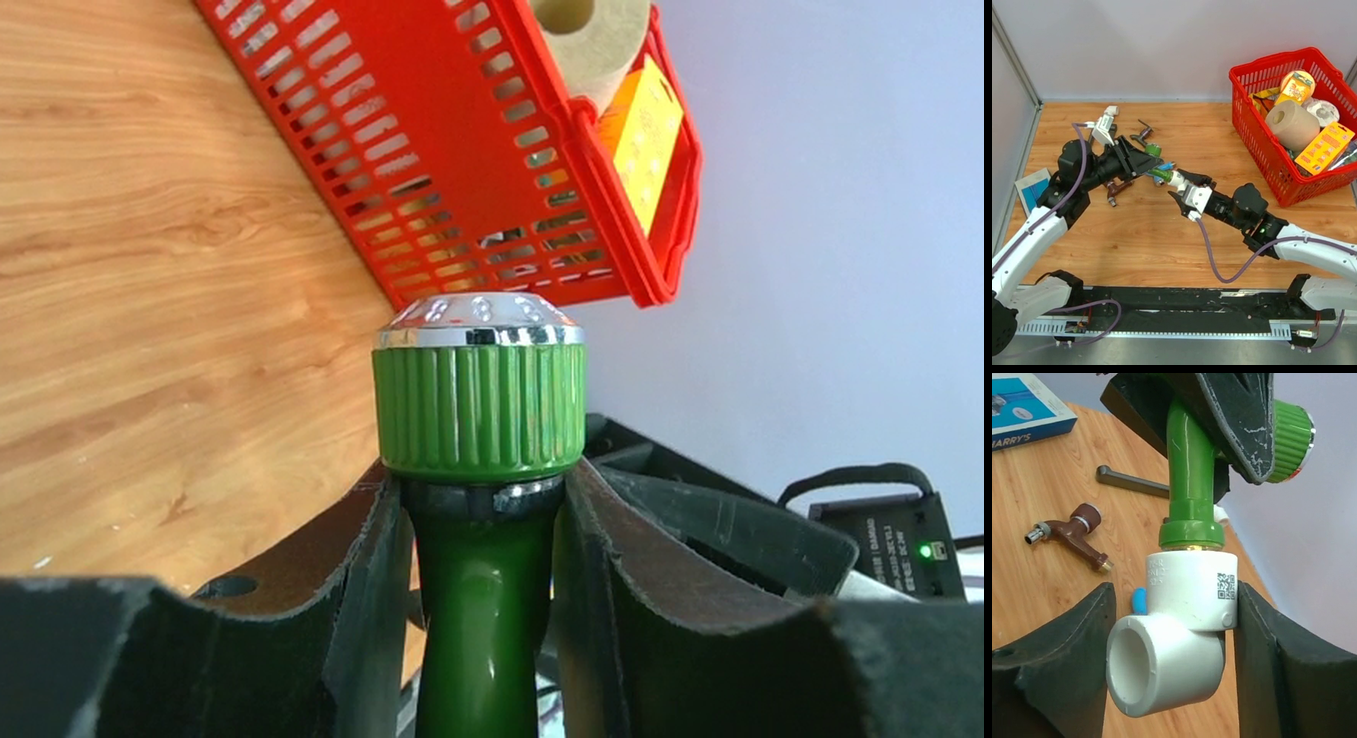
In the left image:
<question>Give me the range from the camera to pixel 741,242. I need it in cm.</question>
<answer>73.4</answer>
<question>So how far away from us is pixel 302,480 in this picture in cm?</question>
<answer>46.9</answer>
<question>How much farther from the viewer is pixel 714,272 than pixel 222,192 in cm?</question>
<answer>29.0</answer>
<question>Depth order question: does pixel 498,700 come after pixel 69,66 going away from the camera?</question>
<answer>No</answer>
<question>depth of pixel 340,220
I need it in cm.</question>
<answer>55.4</answer>
